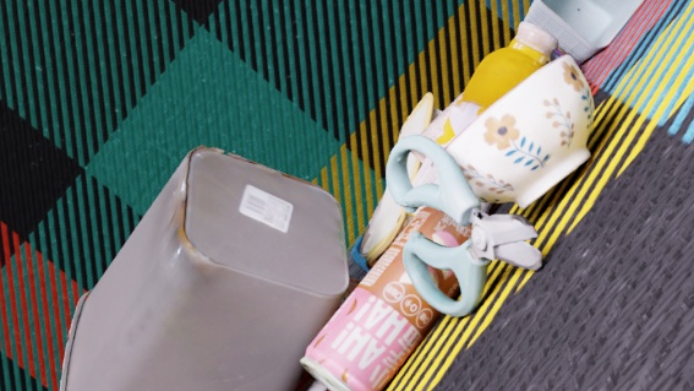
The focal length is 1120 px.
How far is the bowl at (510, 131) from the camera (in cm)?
71.4
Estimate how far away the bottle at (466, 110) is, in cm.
94.0
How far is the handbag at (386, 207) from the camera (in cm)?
114.7
